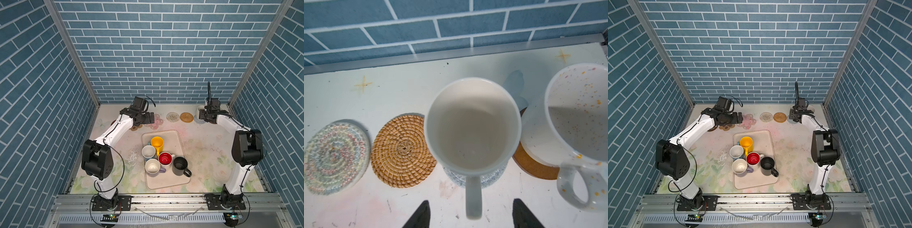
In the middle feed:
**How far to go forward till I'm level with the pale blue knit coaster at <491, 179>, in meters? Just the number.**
0.088

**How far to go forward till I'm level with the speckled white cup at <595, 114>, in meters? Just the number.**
0.090

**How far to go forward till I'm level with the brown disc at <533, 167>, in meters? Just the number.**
0.093

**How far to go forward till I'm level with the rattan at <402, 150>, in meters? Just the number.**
0.120

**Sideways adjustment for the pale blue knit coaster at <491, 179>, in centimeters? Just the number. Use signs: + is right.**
3.4

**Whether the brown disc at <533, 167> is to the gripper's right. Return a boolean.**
True

